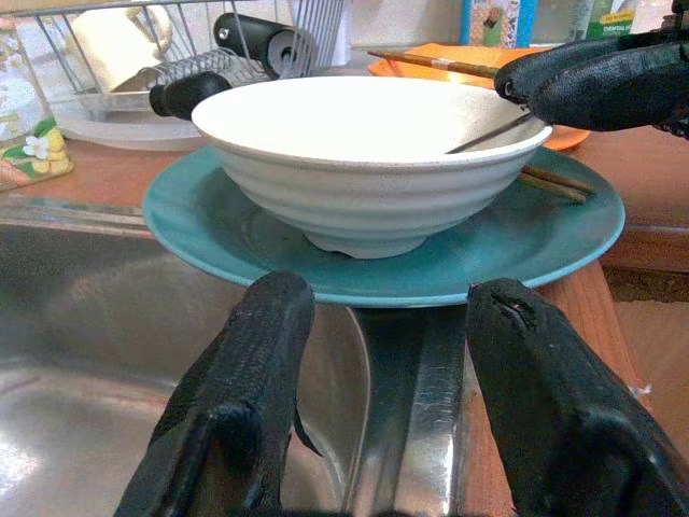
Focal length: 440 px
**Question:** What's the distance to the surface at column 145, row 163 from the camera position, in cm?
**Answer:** Approximately 39.5 cm.

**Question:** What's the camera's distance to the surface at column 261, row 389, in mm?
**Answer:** The depth is 63 mm.

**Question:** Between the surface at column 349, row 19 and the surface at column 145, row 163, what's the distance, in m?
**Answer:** About 0.387 m.

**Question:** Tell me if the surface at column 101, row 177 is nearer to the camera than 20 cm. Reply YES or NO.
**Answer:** NO

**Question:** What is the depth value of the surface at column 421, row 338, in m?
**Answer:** 0.176 m.

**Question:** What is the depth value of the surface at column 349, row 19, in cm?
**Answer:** Looks like 62.0 cm.

